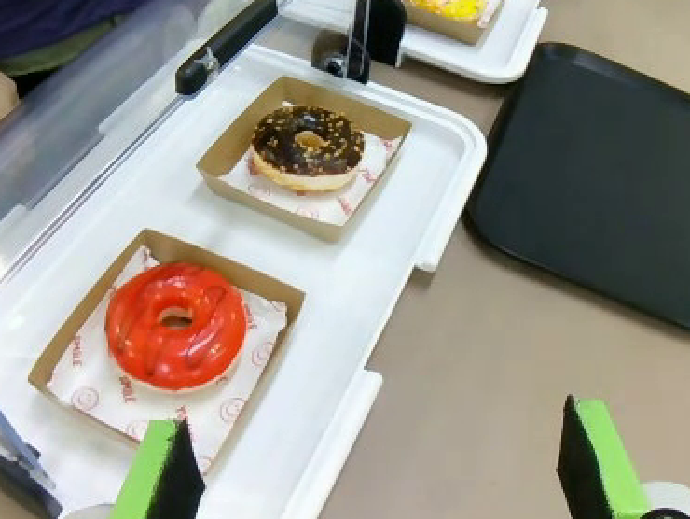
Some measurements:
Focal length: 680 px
The red donut at [178, 323] — depth, in millimeters? Answer: 430 mm
Would pixel [96, 392] be more than 800 mm from the camera in this shot? Answer: no
which one is more distant pixel [237, 210] or pixel [127, 301] Answer: pixel [237, 210]
pixel [51, 36] or pixel [655, 387] nearer to camera Answer: pixel [655, 387]
